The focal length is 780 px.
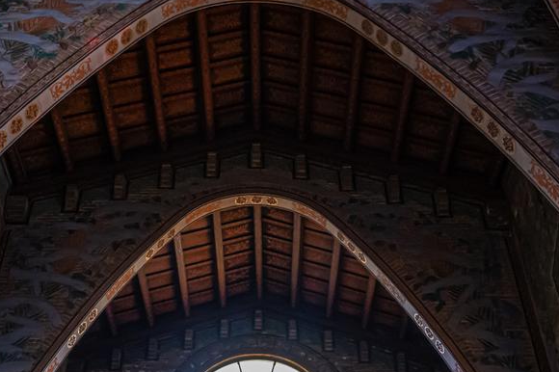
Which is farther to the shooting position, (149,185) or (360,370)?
(360,370)

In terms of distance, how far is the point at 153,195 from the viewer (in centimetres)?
1227

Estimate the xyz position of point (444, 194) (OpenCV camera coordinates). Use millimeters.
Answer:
(2575, 137, 12366)

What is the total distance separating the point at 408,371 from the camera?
15.7 meters

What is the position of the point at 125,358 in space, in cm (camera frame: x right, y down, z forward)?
(-315, 352, 1573)

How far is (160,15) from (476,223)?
578 cm

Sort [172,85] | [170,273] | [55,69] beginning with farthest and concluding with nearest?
[170,273] > [172,85] > [55,69]

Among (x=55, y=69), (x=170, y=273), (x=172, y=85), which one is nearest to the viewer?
(x=55, y=69)

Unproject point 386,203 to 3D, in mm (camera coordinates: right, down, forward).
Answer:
(1674, 287, 12335)

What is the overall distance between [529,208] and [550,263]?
1026 millimetres

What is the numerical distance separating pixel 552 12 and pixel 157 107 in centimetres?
600

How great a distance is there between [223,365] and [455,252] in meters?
6.15

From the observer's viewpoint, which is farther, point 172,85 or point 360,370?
point 360,370

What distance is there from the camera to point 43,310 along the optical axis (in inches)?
427

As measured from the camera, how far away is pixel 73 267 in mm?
11366

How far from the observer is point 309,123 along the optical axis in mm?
12844

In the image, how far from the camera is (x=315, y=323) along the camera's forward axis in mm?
16291

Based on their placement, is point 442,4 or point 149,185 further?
point 149,185

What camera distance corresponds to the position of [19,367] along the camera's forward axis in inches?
403

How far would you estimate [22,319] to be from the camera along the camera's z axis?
1075cm

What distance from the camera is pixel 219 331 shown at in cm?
1612

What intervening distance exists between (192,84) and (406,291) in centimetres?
451

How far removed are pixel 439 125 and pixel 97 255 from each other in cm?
548
